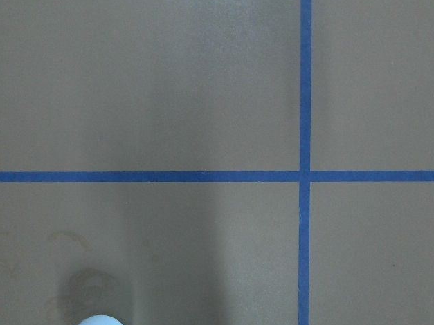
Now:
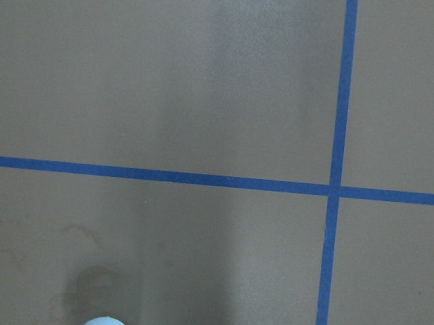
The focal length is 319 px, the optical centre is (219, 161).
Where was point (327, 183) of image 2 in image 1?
[298, 169]
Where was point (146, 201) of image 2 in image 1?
[127, 202]
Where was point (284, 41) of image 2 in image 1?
[245, 36]
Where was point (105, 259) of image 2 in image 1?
[94, 261]
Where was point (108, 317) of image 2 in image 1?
[102, 315]
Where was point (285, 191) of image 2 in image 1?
[258, 181]
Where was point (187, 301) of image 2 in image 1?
[176, 293]
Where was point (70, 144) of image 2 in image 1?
[49, 154]
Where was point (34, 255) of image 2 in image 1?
[26, 263]
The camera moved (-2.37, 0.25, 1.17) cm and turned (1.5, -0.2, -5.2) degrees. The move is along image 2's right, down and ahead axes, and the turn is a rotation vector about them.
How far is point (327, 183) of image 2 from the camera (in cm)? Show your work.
Match in image 1: (298, 169)
Lens distortion: small
Corrected for the turn = (298, 169) rotated by (-1.5, 0.2, 5.2) degrees = (298, 185)
Disparity in x = 298 − 327 = -29 px
Pixels from centre = 298 − 219 = 79 px
Depth = (focal length × move right − pixels from centre × move ahead) ÷ disparity = (319 × (-2.37) − 79 × 1.17) ÷ (-29) = (-756.03 − 92.43) ÷ (-29) = -848.46 ÷ (-29) = 29.3 cm
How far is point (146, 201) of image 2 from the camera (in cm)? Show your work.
Match in image 1: (127, 202)
Lens distortion: small
Corrected for the turn = (127, 202) rotated by (-1.5, 0.2, 5.2) degrees = (124, 202)
Disparity in x = 124 − 146 = -22 px
Pixels from centre = 124 − 219 = -95 px
Depth = (focal length × move right − pixels from centre × move ahead) ÷ disparity = (319 × (-2.37) − (-95) × 1.17) ÷ (-22) = (-756.03 − (-111.15)) ÷ (-22) = -644.88 ÷ (-22) = 29.3 cm
